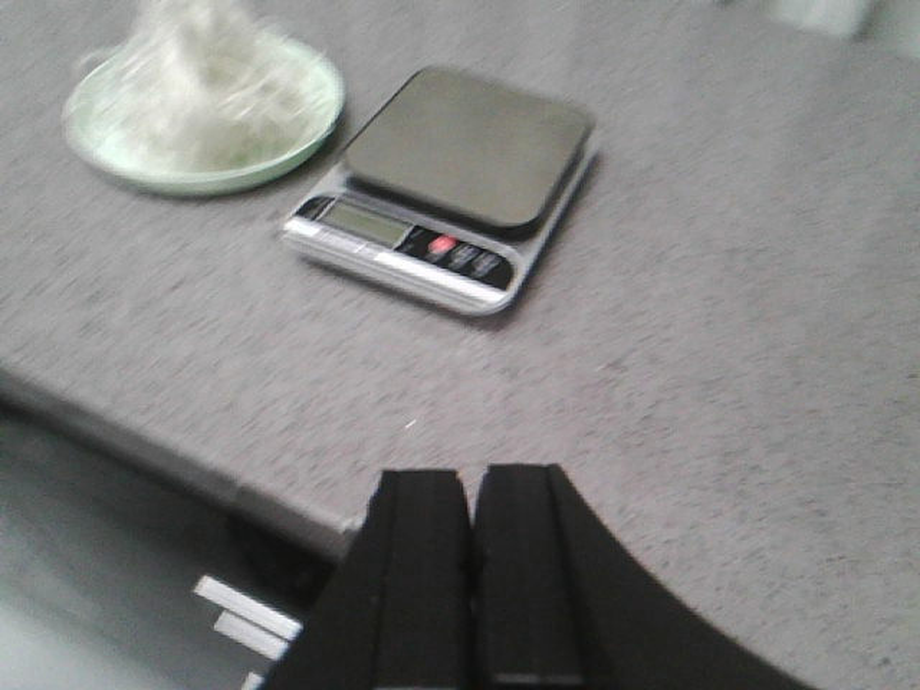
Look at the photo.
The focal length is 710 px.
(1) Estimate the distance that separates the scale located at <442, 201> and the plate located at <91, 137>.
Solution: About 0.245 m
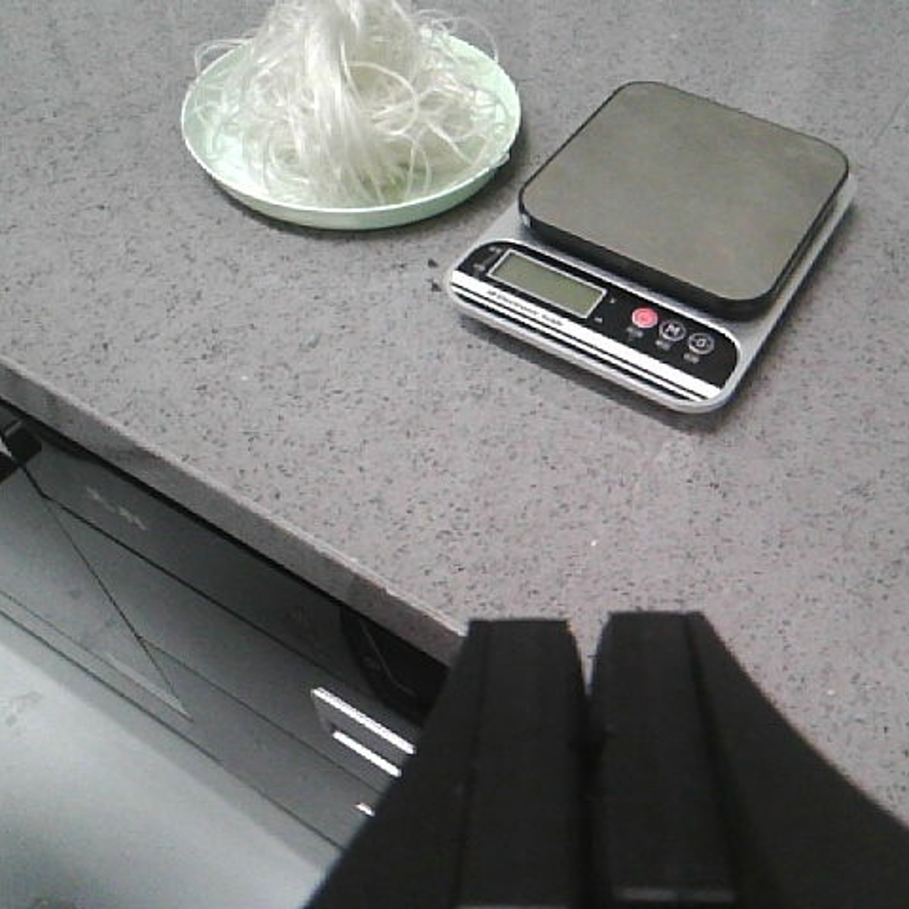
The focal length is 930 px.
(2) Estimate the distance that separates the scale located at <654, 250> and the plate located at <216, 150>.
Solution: About 0.243 m
